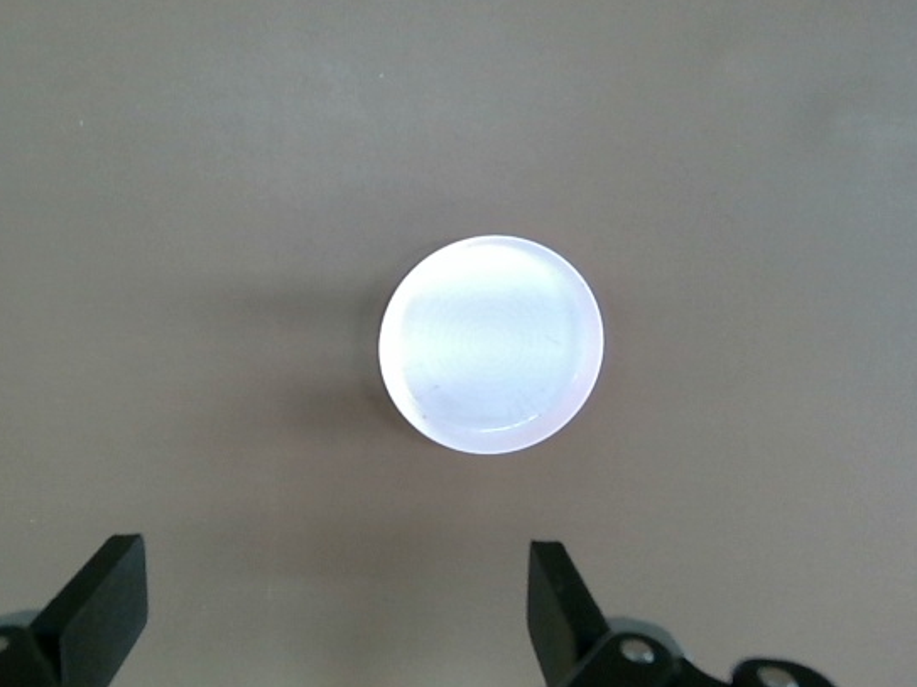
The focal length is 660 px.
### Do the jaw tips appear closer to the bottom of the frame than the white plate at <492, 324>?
yes

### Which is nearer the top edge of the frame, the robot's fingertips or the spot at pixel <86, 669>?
the robot's fingertips

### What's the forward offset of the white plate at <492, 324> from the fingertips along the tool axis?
38.9 centimeters

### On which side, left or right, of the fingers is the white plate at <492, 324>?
right

